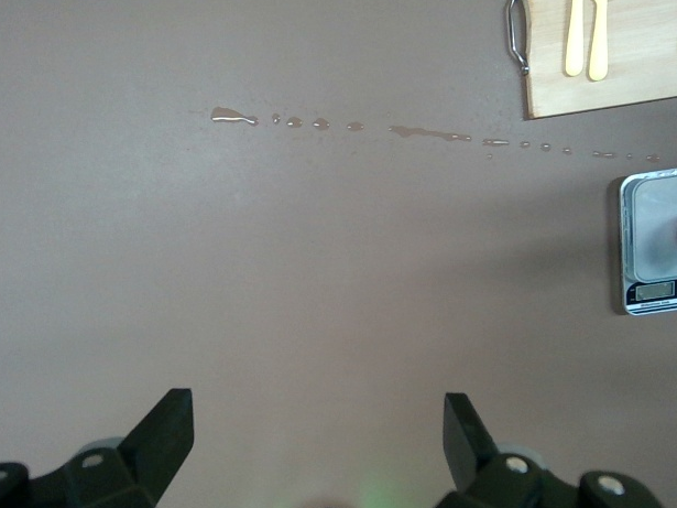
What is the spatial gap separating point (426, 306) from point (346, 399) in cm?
19.1

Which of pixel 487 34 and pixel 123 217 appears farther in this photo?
pixel 123 217

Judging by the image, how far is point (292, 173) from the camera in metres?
0.60

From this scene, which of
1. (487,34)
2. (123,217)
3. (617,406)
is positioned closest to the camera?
(487,34)

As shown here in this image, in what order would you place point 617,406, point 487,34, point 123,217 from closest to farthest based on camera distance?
point 487,34 → point 123,217 → point 617,406

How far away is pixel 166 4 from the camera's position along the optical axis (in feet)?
1.83

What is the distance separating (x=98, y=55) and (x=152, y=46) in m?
0.07

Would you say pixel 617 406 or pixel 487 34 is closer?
pixel 487 34

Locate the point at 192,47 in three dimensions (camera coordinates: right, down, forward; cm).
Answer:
(-19.5, -27.4, 56.8)

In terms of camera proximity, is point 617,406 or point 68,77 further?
point 617,406

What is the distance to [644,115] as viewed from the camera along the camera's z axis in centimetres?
57.4

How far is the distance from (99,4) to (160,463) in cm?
63.7

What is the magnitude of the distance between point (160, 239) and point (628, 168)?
672 mm

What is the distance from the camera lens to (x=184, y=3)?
1.831 feet

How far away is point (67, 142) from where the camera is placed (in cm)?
59.4

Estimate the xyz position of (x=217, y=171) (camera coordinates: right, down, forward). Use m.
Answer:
(-0.169, -0.115, 0.599)

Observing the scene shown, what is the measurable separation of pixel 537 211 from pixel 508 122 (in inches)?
5.17

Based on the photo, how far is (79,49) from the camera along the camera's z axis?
0.57 meters

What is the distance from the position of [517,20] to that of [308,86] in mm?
287

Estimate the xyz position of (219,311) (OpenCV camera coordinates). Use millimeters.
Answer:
(-176, 85, 637)

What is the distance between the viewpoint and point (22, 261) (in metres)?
0.63

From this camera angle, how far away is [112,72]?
57.6 cm

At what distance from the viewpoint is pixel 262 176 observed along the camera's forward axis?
23.61 inches
